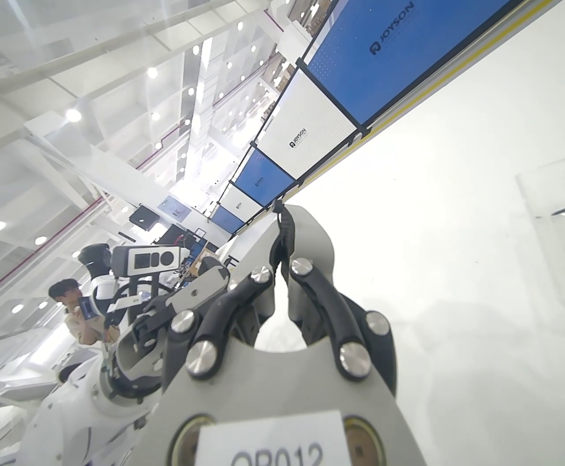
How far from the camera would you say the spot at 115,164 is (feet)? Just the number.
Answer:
16.5
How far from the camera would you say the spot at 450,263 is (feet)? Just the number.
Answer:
0.6
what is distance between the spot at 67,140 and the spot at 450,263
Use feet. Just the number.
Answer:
21.9
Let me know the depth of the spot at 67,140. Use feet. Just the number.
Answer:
14.1
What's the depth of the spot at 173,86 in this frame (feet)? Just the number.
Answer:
19.3
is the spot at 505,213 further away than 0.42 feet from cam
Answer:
Yes.
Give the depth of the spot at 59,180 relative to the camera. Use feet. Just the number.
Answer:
15.2
